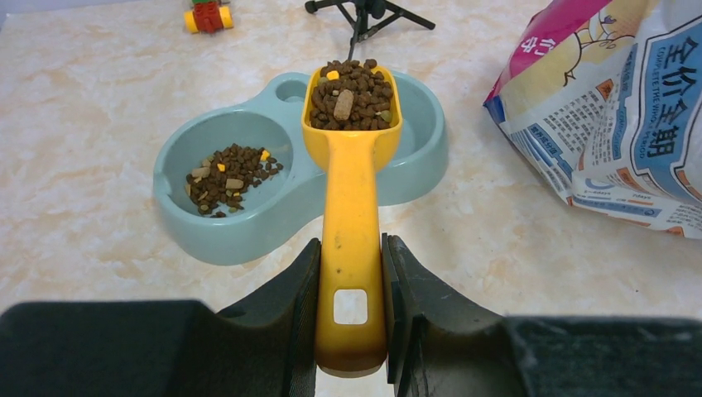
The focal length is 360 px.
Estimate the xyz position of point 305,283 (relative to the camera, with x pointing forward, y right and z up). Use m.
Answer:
(0.096, -0.014, -0.023)

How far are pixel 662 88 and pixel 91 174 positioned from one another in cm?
48.9

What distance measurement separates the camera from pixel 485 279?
0.326 metres

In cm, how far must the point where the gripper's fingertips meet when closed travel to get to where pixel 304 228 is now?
20.8

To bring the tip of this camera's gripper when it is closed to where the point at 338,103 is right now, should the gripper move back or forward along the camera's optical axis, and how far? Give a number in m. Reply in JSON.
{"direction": "forward", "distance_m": 0.066}

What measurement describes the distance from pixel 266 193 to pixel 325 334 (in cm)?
27.7

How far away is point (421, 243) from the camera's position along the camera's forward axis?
13.55 inches

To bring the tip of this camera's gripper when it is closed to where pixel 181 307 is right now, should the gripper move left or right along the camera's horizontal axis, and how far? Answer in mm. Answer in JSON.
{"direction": "left", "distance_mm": 17}

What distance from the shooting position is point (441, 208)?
364 millimetres

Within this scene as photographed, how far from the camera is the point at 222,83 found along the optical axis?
1.487 feet

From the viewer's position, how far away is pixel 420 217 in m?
0.358

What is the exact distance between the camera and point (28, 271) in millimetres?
326

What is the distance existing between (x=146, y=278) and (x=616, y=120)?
0.385 m

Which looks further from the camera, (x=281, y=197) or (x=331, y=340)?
(x=281, y=197)

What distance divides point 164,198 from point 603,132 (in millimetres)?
339

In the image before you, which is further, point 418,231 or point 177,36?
point 177,36

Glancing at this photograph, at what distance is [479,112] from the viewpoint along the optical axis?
16.98 inches

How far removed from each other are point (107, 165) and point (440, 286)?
1.377 ft

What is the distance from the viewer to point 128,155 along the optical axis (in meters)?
0.394

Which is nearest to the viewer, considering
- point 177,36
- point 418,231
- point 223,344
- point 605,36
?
point 223,344

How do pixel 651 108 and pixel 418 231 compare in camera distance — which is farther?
pixel 418 231

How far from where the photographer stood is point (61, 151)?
1.300ft

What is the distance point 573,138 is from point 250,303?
29.5cm

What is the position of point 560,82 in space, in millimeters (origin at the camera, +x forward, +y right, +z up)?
(261, 150, 86)

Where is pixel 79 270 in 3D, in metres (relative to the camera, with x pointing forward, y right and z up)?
(0.327, -0.257, -0.066)

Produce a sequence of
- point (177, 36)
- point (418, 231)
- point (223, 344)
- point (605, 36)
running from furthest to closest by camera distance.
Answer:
point (177, 36) > point (418, 231) > point (605, 36) > point (223, 344)

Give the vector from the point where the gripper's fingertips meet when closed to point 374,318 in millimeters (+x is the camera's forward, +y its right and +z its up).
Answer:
(-41, 5, -17)
